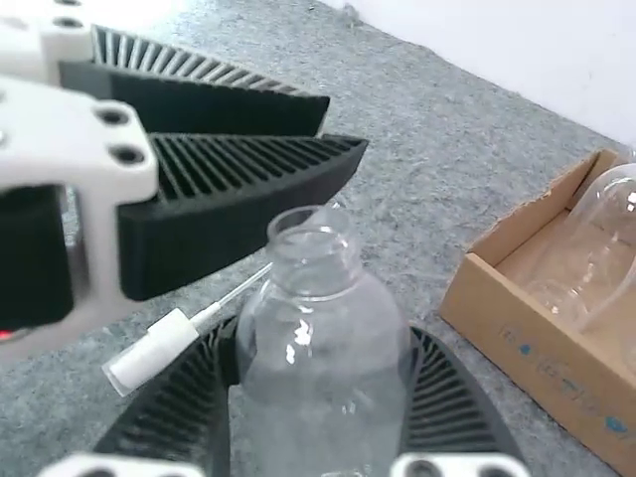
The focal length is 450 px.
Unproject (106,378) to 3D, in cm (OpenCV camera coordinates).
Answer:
(-10.3, 6.5, 21.1)

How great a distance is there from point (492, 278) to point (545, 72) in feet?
0.99

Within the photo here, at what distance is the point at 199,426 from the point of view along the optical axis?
8.5cm

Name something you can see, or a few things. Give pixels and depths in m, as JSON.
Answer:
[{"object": "open bottle", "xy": [318, 347], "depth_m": 0.110}]

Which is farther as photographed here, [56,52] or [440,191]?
[440,191]

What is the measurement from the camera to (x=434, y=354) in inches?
4.31

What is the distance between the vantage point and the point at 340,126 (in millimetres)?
375

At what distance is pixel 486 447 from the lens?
0.08m

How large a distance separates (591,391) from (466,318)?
6.3 cm

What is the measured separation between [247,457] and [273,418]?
0.313 feet

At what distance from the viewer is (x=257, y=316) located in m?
0.11

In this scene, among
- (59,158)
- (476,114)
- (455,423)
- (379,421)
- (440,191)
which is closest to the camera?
(59,158)

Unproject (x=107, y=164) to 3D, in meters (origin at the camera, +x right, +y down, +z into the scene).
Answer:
(-0.033, -0.011, 0.069)

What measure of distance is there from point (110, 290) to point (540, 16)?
445mm

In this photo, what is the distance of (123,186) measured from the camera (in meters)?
0.07

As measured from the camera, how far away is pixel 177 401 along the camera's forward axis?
0.09 m

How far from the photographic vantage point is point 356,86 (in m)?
0.42

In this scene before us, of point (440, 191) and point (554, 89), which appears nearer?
point (440, 191)
